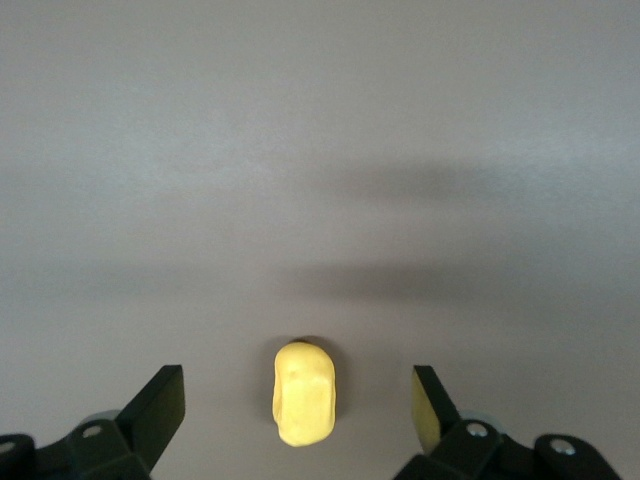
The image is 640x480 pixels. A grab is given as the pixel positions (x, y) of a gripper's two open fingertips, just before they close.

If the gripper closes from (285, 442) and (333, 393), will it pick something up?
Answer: No

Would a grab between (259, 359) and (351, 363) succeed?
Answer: Yes

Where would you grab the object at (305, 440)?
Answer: [[265, 386], [346, 388]]

